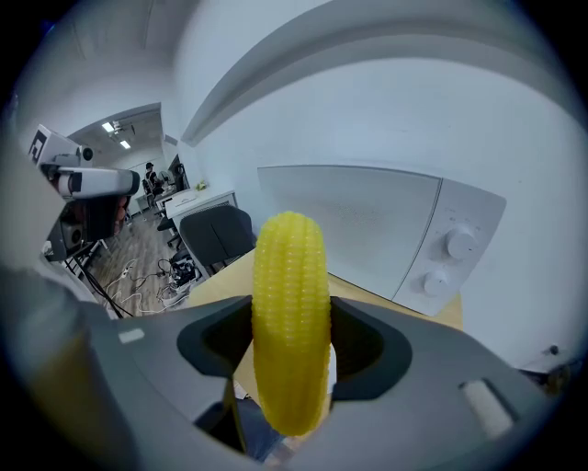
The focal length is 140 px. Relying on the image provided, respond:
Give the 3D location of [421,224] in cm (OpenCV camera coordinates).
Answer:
(17.1, -1.0, 14.7)

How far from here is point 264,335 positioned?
6.8cm

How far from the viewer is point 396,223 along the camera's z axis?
0.172 meters

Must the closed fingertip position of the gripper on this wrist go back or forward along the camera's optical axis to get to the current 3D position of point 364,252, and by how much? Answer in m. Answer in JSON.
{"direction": "forward", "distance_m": 0.126}

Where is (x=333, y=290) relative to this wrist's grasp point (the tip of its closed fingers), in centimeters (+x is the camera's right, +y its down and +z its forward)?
(10.0, 8.4, 19.5)

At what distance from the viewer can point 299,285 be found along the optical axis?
0.073 metres

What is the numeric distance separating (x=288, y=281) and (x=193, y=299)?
0.385m

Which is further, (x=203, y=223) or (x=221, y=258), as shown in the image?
(x=221, y=258)

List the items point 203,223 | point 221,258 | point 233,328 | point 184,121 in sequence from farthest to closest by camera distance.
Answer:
point 184,121 → point 221,258 → point 203,223 → point 233,328

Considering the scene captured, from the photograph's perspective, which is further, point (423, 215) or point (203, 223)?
point (203, 223)

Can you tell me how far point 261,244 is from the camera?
0.281ft

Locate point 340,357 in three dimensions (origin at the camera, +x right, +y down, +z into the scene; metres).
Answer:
(0.029, 0.079, 0.067)

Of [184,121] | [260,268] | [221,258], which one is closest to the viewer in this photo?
[260,268]

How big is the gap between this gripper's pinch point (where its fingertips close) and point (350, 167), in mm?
187

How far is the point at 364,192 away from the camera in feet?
0.613

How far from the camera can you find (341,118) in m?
0.408

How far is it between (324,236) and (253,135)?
0.819 meters

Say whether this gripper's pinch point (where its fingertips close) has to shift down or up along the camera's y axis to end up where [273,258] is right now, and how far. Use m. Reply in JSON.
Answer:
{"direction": "up", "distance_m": 0.038}

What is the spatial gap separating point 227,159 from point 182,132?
3.388 ft

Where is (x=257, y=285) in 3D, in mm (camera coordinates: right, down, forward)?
(-21, 32, 78)

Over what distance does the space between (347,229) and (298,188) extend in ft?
0.405

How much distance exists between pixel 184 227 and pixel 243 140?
2.222 feet

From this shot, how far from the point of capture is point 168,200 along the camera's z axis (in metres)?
1.296

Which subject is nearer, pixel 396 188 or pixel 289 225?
pixel 289 225

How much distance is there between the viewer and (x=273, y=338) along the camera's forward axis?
2.59 inches

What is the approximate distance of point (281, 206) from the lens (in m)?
0.327
